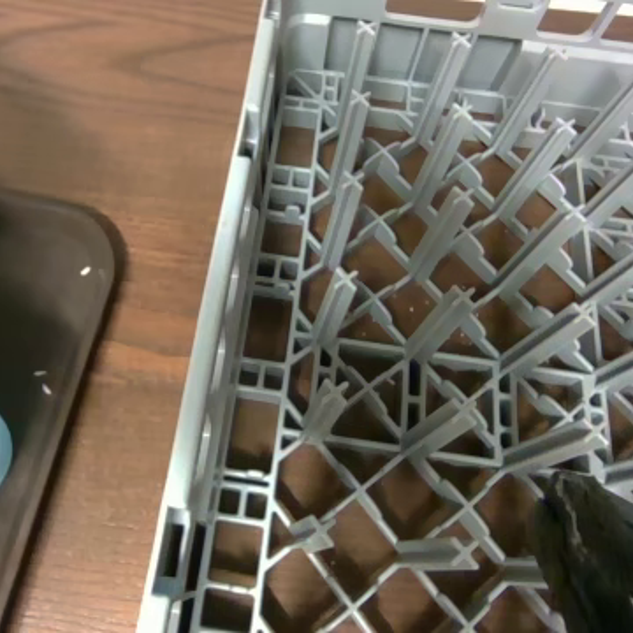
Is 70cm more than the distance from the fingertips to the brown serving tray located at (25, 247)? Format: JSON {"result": true}
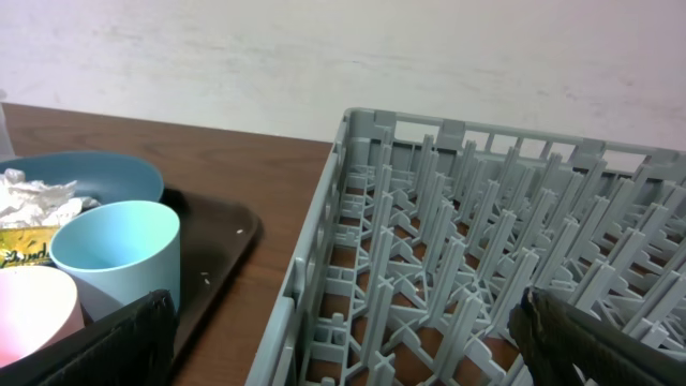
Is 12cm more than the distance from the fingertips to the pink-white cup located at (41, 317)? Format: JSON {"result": false}
